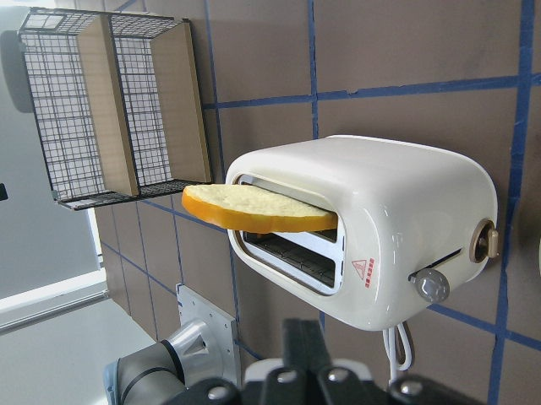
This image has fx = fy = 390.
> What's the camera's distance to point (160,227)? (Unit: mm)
Approximately 1014mm.
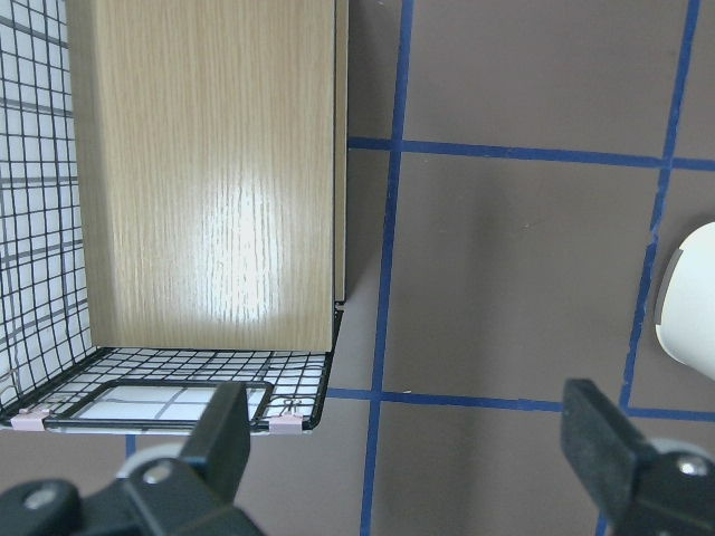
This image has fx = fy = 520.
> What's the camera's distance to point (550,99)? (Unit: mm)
Approximately 459mm.
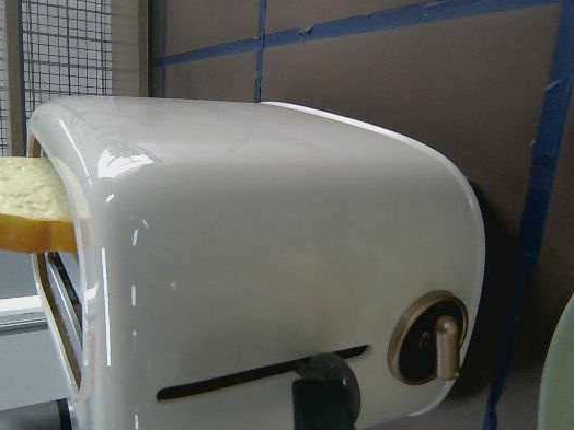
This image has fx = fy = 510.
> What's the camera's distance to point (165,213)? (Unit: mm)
Approximately 147mm.
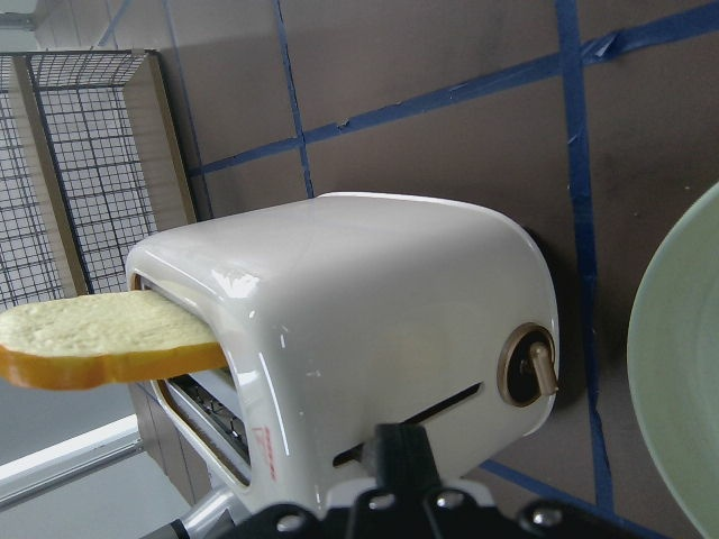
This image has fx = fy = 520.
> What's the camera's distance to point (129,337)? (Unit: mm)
Approximately 221mm.
